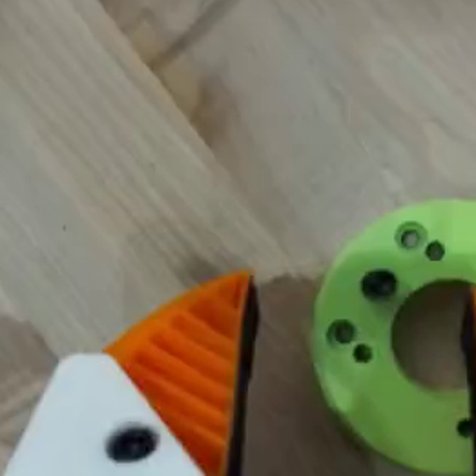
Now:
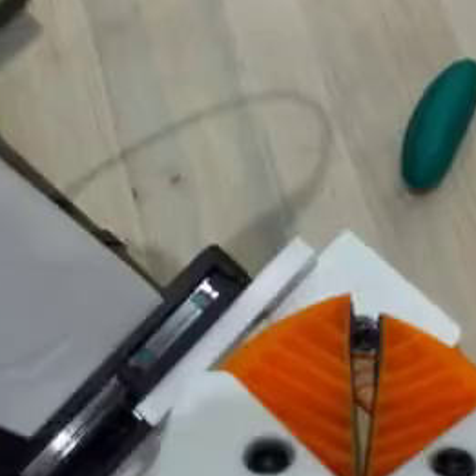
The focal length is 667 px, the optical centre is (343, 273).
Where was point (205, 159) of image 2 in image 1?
out of view
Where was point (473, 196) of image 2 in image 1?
[24, 21]
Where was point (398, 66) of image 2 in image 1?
out of view
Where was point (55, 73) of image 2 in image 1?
out of view
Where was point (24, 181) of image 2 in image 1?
out of view
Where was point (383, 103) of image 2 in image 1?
out of view
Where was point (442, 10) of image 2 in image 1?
out of view
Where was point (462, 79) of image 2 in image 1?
out of view
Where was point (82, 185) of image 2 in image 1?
out of view
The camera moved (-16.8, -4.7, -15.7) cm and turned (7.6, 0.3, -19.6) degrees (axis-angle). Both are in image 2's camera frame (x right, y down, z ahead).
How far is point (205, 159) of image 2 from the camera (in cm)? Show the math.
Same point in image 1: out of view, so can't triangulate
Depth by eye ≈ 42.4 cm
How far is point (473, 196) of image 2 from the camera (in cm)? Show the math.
Same point in image 1: (24, 21)
Lens distortion: small
Without the rotation = (24, 21) rotated by (-7.6, -0.3, 19.6) degrees = (119, 29)
Parallax in x = 119 - 473 = -354 px
Pixels from centre = 119 - 343 = -224 px
Depth = (focal length × move right - pixels from centre × move ahead) / parallax = (667 × (-16.8) - (-224) × (-15.7)) / (-354) = (-11205.6 - 3516.8) / (-354) = -14722.4 / (-354) = 41.6 cm
